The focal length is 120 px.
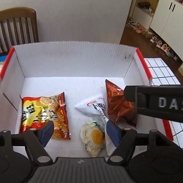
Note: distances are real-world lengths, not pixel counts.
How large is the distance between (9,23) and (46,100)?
847 millimetres

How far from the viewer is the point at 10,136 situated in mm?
73

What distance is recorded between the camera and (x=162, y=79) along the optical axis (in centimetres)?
37.7

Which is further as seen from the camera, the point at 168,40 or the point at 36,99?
the point at 168,40

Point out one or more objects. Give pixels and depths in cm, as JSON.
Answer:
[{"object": "brown foil packet", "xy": [120, 105], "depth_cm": 23.7}, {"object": "white triangular packet", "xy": [95, 107], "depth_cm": 22.9}, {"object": "black bar lettered DAS", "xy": [172, 105], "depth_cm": 7.2}, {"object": "pale egg-print packet", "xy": [93, 137], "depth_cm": 21.1}, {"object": "yellow-and-red snack bag", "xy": [44, 113], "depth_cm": 20.2}]

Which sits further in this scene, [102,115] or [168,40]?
[168,40]

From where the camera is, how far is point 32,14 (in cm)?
58.8

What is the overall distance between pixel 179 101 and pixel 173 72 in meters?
2.064

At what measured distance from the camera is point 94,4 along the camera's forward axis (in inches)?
31.08

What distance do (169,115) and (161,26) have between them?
2414 millimetres

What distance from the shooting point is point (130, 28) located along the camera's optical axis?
2.234 m

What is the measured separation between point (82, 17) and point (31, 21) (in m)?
0.415

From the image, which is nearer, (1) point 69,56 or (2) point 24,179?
(2) point 24,179

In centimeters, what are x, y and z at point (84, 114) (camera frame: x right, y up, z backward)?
(-1.6, -5.1, -26.6)

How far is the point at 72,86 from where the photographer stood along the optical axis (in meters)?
0.305

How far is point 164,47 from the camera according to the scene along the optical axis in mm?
1875

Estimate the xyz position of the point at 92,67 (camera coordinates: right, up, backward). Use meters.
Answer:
(0.003, 0.058, -0.300)

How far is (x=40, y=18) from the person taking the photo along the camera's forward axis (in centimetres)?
75.1
